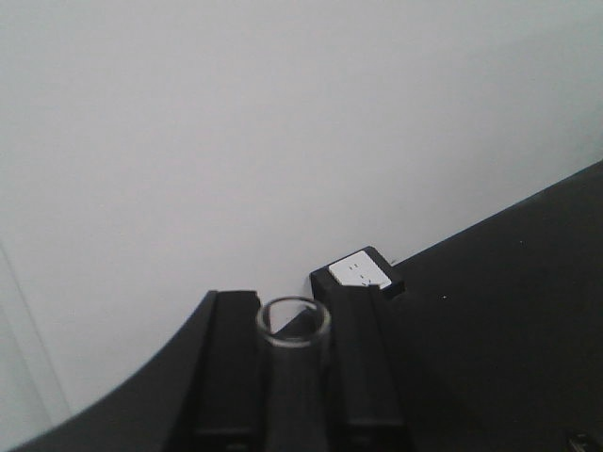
Q: Need depth of the surface at (332, 402) from the camera. Answer in mm.
A: 89 millimeters
Q: Which is at less depth: the surface at (200, 394) or the surface at (276, 145)?
A: the surface at (200, 394)
Q: How far do you reckon the surface at (332, 402) is from the surface at (95, 294), in mm?
A: 640 millimeters
Q: What distance separates the surface at (566, 29) from the surface at (76, 347), in mm?
A: 1254 millimeters
Q: Camera distance of the surface at (76, 347), in mm?
A: 655 millimeters
Q: Judge whether the surface at (566, 29) lies more than 1800 millimeters away from the camera. Reply YES or NO.
A: NO
Q: How distant is the surface at (539, 234) from the surface at (276, 145), in mm?
A: 601 millimeters
Q: Could you check if the surface at (539, 234) is closer to the camera than 1800 millimeters? Reply YES or NO.
A: YES
